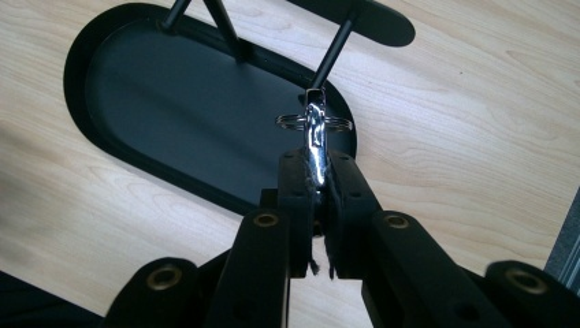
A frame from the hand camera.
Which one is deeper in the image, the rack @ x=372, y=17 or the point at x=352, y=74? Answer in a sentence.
The point at x=352, y=74 is further away.
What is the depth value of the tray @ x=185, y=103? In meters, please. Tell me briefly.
Looks like 0.31 metres.
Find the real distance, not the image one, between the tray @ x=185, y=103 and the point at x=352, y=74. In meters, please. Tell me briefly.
Around 0.18 metres.
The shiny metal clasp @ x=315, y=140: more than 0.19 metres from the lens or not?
no
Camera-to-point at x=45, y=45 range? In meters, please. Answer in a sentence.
I'd say 0.32 metres.
